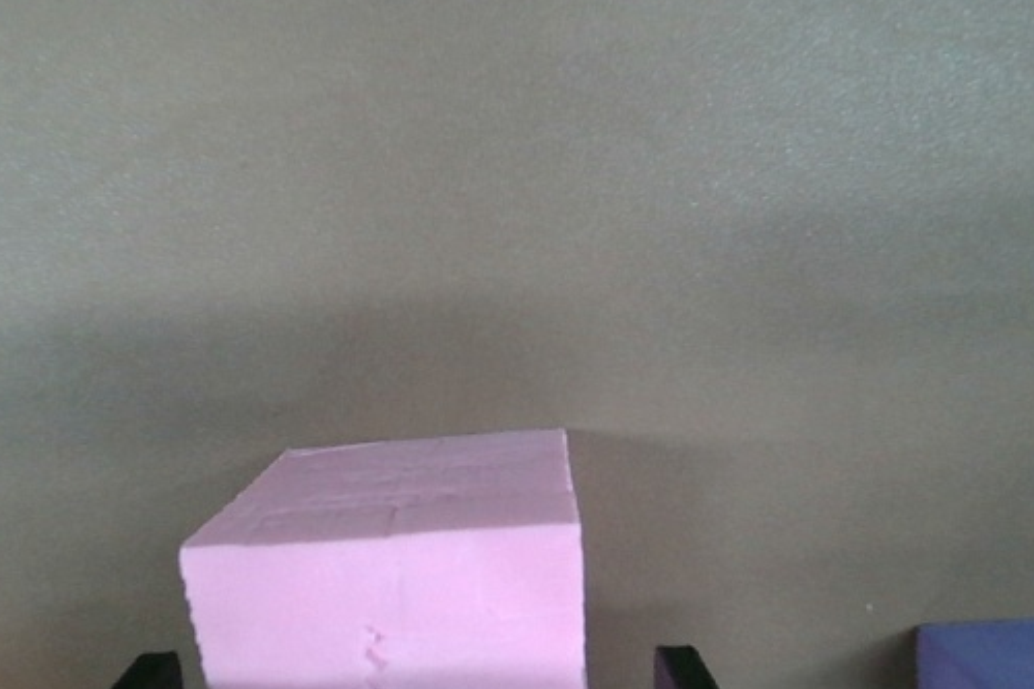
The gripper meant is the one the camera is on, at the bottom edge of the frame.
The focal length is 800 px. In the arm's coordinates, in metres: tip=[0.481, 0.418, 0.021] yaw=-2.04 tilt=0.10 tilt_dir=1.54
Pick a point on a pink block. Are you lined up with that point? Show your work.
Pink block: at (398, 646)
Spot straight below the gripper: (419, 663)
Gap right in the image ≈ 0.002 m
Gap up in the image ≈ 0.023 m
Image right, in the arm's axes = (cos(yaw), sin(yaw)) = (cos(-2.04), sin(-2.04)) = (-0.452, -0.892)
Image up, in the arm's axes = (-sin(yaw), cos(yaw)) = (0.892, -0.452)
Move = gap right × image right + gap up × image up = 0.002 × (-0.452, -0.892) + 0.023 × (0.892, -0.452) = (0.020, -0.012) m
Target = tip + move = (0.481, 0.418) + (0.020, -0.012) = (0.501, 0.406) m
Length of the move = √(0.020² + (-0.012)²) = 0.023 m
Lined up (within 0.02 m)? 0.023 ≥ 0.02, so no
